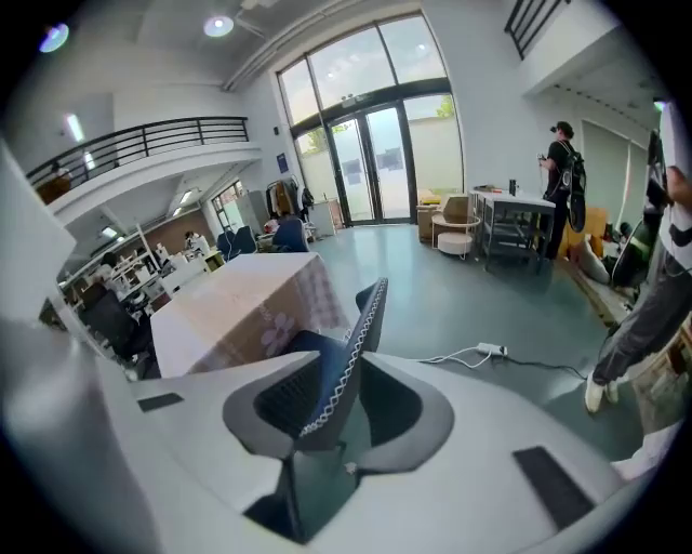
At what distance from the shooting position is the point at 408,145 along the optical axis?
2478mm

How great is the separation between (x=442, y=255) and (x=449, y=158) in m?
1.99

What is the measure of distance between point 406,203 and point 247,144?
4290mm

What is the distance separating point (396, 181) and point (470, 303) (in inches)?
110.51

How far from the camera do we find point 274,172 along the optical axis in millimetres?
3776

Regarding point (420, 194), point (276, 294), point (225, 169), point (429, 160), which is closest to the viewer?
point (276, 294)

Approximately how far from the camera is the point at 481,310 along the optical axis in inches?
42.91

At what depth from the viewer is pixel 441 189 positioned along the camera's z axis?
2.65 m

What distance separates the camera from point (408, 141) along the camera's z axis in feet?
7.97

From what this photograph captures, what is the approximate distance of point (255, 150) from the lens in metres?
3.50

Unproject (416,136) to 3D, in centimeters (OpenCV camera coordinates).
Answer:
(133.1, -255.8, 233.9)

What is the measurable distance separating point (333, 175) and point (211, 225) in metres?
7.46

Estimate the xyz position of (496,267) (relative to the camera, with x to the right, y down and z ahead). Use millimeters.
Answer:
(1746, -80, 1473)

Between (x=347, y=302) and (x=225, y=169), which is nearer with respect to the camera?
(x=347, y=302)

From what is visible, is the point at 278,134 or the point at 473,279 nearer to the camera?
the point at 473,279

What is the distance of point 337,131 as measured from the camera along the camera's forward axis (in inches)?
113.42

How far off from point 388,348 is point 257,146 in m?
5.42

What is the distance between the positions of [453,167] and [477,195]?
1207 mm

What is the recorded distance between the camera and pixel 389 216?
136.07 inches

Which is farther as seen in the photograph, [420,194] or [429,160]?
[420,194]

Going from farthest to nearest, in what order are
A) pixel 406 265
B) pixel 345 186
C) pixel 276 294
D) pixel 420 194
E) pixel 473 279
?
pixel 345 186
pixel 420 194
pixel 406 265
pixel 473 279
pixel 276 294

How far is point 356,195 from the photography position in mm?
3519

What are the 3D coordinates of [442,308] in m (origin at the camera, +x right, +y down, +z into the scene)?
(0.813, 0.284, 1.222)
